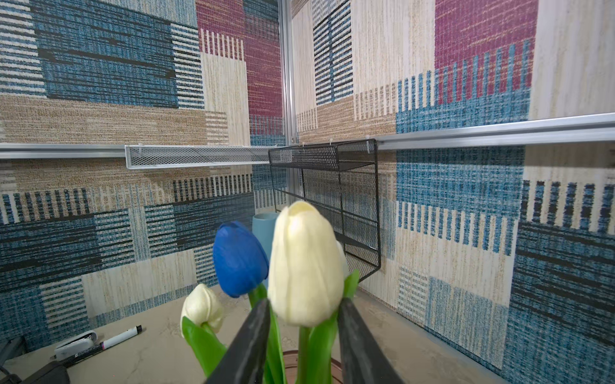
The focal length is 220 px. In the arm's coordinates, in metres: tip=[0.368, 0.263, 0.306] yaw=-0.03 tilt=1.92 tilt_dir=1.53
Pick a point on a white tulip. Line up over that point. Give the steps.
White tulip: pixel (304, 259)
Going straight down, the gripper lands at: (301, 313)
Gap right in the picture ~ 0.001 m
Gap up in the picture ~ -0.007 m (measured in the arm's xy plane; from this camera angle, the point appears above the landing spot)
Picture right, in the arm's axes = (cos(yaw), sin(yaw)) = (cos(-0.03), sin(-0.03)) = (1.000, -0.030)
Picture up, in the arm's axes = (-sin(yaw), cos(yaw)) = (0.030, 1.000)
Move = gap right * picture right + gap up * picture up = 0.001 * (1.000, -0.030) + (-0.007) * (0.030, 1.000) = (0.001, -0.007) m
New position = tip + move = (0.368, 0.263) + (0.001, -0.007) = (0.369, 0.256) m
Distance to move = sqrt(0.001**2 + (-0.007)**2) = 0.007 m
Lined up before the move (within 0.02 m)? 0.007 < 0.02, so yes
